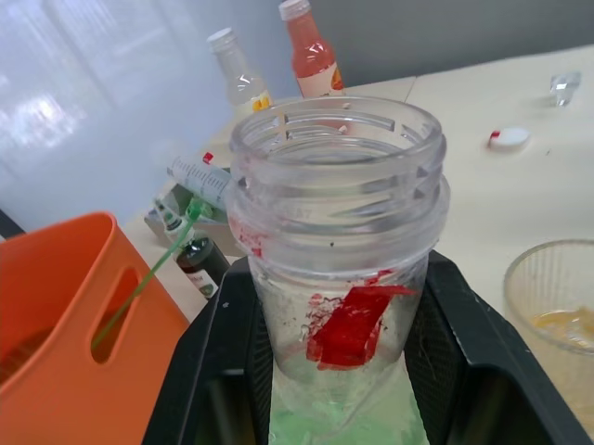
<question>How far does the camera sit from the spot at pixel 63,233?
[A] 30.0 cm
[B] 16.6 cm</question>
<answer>[A]</answer>
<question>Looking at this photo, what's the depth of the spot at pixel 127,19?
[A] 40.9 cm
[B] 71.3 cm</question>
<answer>[B]</answer>
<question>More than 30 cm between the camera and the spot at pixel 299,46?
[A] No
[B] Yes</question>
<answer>[B]</answer>
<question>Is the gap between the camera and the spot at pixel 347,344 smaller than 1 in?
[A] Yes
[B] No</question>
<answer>[B]</answer>
